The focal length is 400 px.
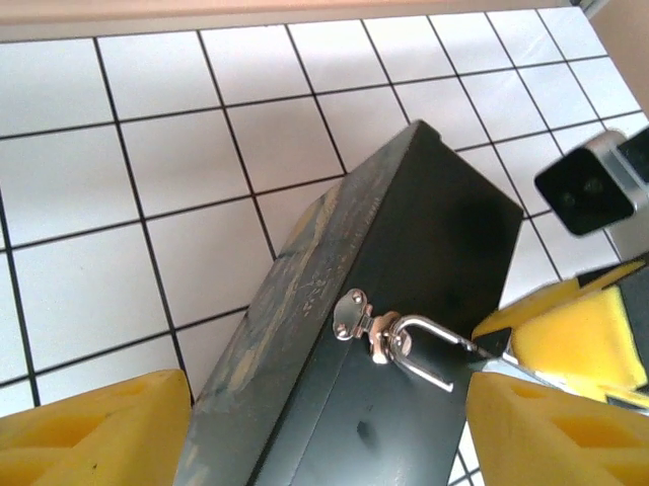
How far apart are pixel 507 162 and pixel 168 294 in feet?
1.328

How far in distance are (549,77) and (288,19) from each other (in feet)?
1.206

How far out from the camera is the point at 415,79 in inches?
19.03

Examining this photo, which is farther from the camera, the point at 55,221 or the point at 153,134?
the point at 153,134

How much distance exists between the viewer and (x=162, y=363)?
1.029 feet

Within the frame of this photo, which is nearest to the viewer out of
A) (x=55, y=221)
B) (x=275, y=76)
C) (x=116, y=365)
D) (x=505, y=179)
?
(x=116, y=365)

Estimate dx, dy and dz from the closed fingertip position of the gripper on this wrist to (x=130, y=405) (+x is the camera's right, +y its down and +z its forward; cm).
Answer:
(-3.7, -0.5, -2.1)

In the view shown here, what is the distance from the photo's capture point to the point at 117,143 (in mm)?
361

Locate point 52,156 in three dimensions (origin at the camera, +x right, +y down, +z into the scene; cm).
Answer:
(-23.3, -7.7, 34.2)

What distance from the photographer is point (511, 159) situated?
0.483 meters

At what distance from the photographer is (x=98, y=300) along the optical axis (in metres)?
0.316

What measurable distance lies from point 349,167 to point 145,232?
0.207 metres

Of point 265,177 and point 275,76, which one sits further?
point 275,76

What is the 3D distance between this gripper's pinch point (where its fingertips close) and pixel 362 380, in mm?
65

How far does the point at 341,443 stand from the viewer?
0.146m

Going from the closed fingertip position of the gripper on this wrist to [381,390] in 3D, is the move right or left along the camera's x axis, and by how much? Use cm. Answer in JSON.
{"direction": "right", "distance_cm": 2.2}

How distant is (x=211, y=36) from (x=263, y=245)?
9.41 inches

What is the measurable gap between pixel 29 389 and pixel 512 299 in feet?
1.423

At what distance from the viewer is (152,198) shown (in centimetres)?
35.3

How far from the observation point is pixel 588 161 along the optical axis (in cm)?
19.4

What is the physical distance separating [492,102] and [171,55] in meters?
0.383

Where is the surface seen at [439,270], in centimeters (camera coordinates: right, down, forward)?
(5.4, 1.2, 18.4)

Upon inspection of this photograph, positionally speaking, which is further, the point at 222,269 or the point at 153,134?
the point at 153,134

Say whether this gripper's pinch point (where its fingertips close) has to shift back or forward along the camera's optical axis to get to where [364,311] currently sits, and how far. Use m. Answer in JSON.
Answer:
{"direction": "forward", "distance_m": 0.065}

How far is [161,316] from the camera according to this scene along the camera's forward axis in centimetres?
32.4

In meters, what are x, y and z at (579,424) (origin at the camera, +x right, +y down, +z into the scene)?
(0.046, 0.032, 0.071)

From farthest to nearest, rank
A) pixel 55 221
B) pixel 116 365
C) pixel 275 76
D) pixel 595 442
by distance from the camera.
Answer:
pixel 275 76
pixel 55 221
pixel 116 365
pixel 595 442
